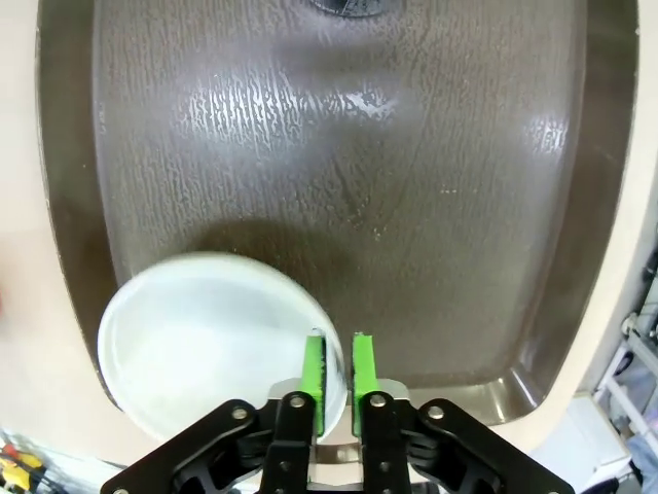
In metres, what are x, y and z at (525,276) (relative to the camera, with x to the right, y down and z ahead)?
(0.117, 0.013, 0.201)

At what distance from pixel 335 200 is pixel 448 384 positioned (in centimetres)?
15.0

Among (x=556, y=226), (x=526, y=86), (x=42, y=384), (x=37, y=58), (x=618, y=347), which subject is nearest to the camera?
(x=37, y=58)

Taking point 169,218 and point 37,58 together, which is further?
point 169,218

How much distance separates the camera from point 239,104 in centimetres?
15.4

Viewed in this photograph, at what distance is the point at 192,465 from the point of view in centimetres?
7.7

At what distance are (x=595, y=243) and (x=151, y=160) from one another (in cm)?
24.2

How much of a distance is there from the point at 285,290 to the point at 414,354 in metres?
0.106

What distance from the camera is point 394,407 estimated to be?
0.096 m

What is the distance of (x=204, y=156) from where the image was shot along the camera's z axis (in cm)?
16.4

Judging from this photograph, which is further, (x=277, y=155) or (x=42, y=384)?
(x=42, y=384)

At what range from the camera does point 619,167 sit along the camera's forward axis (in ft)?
0.500

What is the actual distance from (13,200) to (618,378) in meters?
2.598

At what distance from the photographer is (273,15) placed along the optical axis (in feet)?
0.453

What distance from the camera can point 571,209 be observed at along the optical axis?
7.18 inches

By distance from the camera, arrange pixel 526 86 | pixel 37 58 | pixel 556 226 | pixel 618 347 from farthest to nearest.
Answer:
pixel 618 347 > pixel 556 226 > pixel 526 86 > pixel 37 58

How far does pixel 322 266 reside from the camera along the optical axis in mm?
191

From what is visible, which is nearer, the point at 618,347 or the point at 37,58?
the point at 37,58

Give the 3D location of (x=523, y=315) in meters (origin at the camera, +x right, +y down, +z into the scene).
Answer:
(0.124, 0.039, 0.214)

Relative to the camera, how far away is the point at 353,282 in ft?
0.642

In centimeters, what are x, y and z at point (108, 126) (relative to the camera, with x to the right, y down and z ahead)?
(-10.9, -6.3, 15.3)

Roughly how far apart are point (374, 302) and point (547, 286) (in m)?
0.111

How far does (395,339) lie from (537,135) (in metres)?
0.140
